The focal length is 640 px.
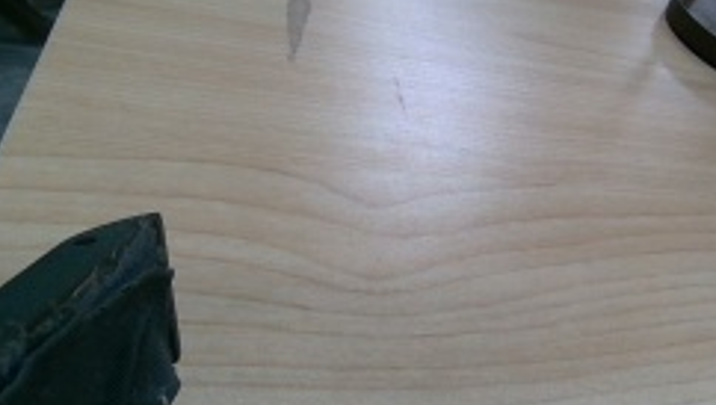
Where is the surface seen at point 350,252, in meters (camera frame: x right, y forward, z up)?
(-0.001, 0.159, -0.012)

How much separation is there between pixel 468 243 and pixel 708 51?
0.613 ft

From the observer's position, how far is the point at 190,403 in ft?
0.409

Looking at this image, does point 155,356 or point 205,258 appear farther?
point 205,258

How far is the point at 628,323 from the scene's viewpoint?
0.157m

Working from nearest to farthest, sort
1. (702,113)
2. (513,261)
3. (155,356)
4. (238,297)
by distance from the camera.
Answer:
(155,356)
(238,297)
(513,261)
(702,113)

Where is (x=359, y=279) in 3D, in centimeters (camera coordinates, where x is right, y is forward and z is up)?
(0.1, 15.4, -1.8)

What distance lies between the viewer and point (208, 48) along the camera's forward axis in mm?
213

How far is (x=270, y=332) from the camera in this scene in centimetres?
13.9

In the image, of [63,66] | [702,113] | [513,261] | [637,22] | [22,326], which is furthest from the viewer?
[637,22]

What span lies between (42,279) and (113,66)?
0.458 ft

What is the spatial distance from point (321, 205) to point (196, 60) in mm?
71

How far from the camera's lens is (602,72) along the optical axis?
0.831 feet

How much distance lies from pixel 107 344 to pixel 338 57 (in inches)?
6.48

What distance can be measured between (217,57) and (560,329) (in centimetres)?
13.4

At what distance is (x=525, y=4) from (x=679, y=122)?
9.0cm

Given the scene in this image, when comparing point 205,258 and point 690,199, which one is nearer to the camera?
point 205,258

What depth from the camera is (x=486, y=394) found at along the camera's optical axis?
135mm

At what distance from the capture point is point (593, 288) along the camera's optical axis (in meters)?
0.164

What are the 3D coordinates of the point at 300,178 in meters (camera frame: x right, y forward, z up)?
(-0.015, 0.176, 0.006)

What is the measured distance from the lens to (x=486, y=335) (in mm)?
147

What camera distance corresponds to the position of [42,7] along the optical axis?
1331mm
